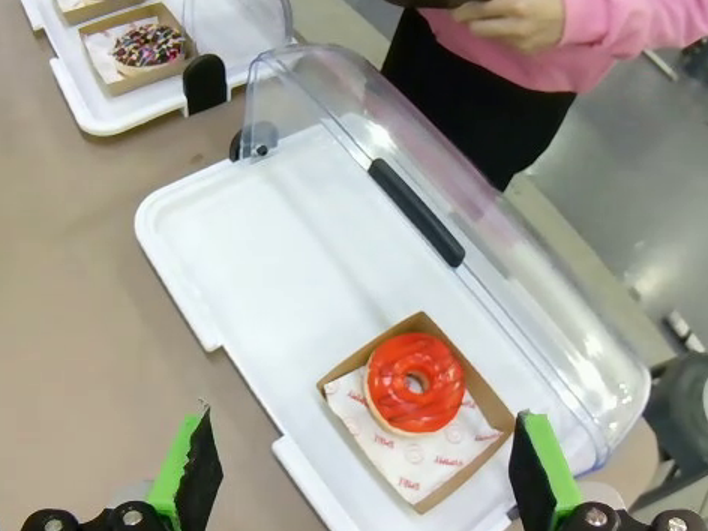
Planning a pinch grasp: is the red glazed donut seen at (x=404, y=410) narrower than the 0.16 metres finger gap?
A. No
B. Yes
B
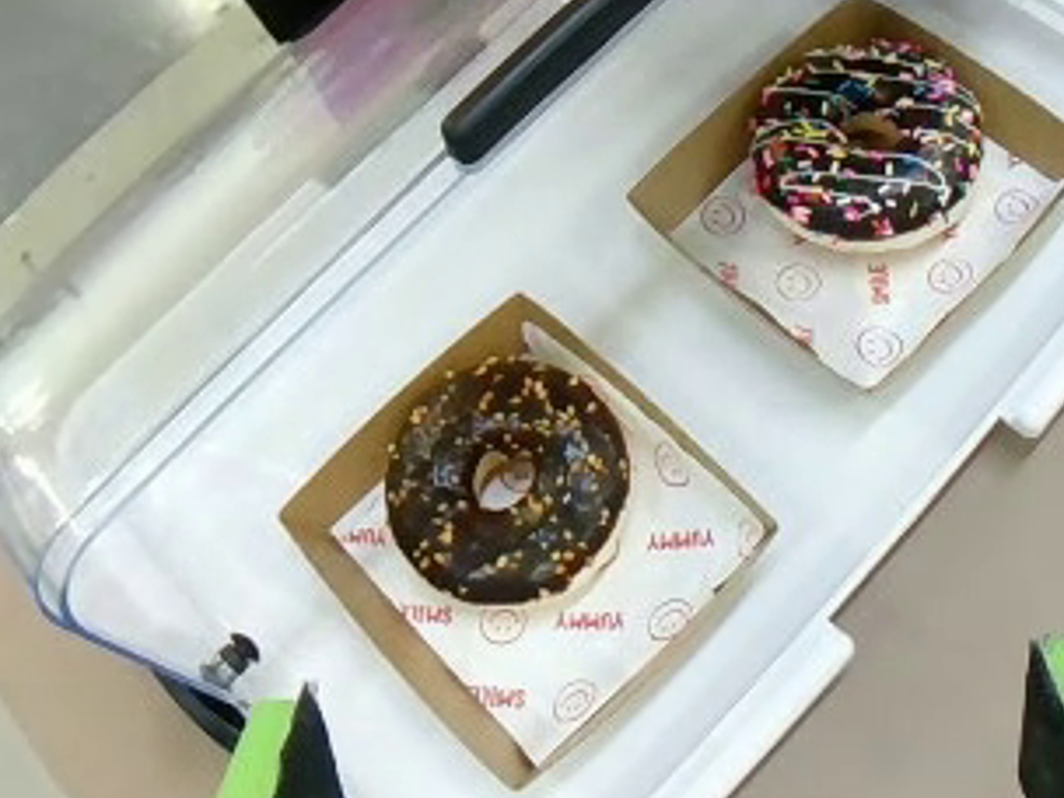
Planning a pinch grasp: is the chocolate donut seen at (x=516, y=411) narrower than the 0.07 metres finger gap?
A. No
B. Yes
A
